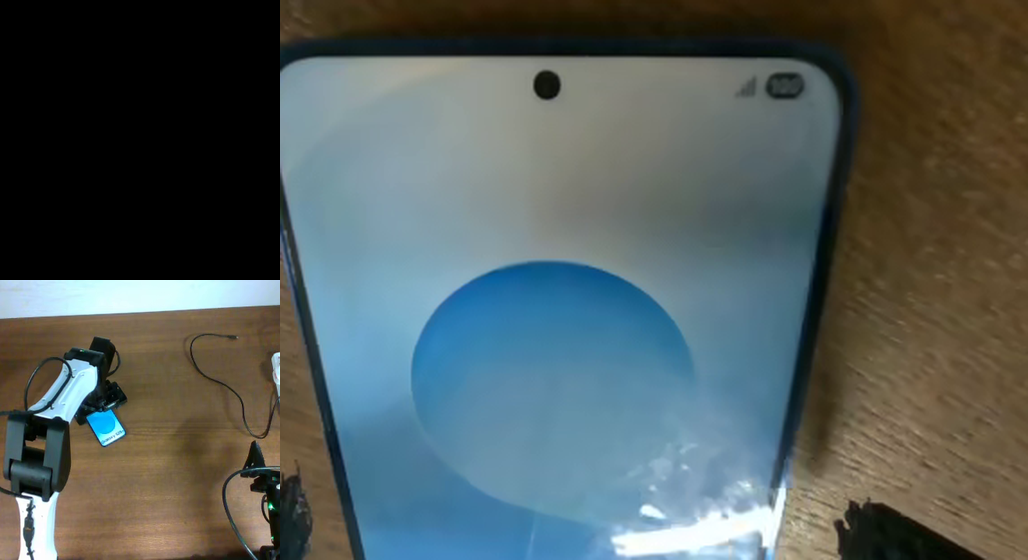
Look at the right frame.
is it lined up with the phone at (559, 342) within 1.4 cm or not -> no
